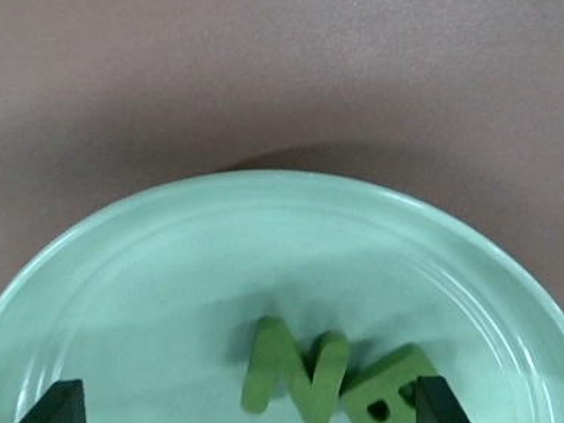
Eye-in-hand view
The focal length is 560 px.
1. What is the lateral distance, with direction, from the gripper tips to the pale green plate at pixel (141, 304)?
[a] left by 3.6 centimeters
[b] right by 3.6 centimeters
[a] left by 3.6 centimeters
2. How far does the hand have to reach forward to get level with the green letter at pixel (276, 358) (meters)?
0.012 meters
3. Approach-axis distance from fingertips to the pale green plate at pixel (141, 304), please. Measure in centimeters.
1.9 centimeters
